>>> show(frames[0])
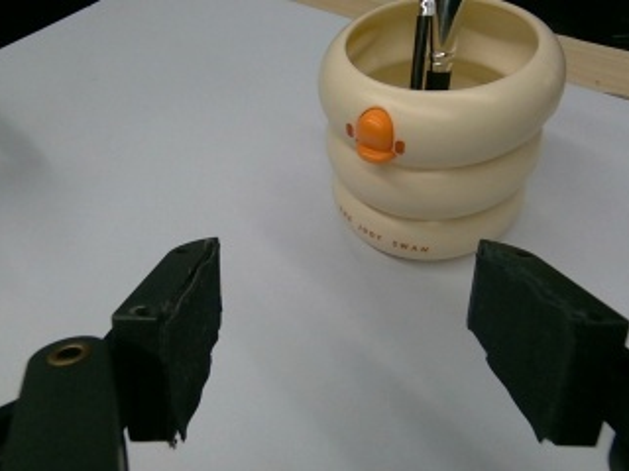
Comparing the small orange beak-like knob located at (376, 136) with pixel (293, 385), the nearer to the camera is the small orange beak-like knob located at (376, 136).
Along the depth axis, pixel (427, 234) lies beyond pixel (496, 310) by 11.3cm.
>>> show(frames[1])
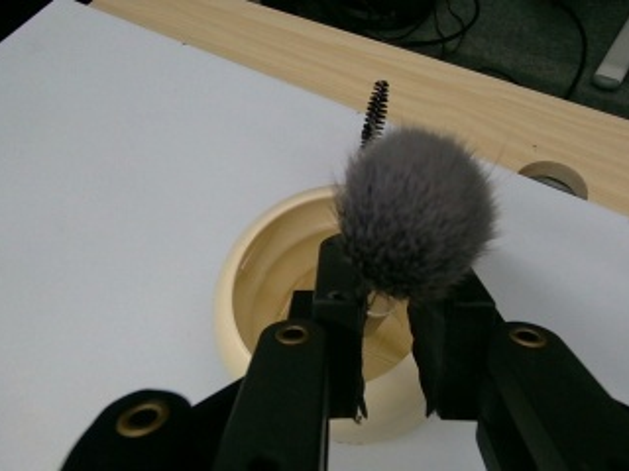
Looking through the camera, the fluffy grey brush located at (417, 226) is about 6.8cm away.
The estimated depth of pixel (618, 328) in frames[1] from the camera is 21.9cm.
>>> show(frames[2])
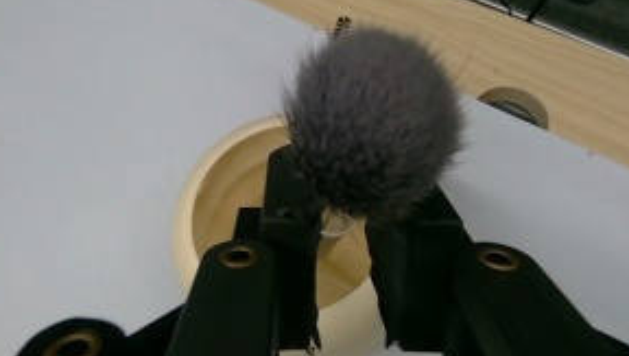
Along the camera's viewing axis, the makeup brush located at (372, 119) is 7.0cm out.
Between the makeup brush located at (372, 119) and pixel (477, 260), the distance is 2.6cm.
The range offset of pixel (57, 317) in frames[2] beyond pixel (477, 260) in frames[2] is 20.2cm.
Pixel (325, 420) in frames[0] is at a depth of 18.3cm.
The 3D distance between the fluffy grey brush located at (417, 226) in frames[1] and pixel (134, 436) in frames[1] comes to 5.0cm.
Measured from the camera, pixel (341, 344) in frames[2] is 18.0cm away.
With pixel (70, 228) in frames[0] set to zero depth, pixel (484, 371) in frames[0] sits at -9.5cm.
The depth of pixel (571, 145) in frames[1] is 30.0cm.
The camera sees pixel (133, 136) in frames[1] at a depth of 36.8cm.
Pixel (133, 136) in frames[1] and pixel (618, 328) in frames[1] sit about 37.4cm from each other.
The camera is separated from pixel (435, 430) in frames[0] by 17.5cm.
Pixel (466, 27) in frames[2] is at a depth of 36.3cm.
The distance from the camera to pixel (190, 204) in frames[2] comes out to 18.8cm.
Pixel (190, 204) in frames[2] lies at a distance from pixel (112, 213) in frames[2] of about 13.7cm.
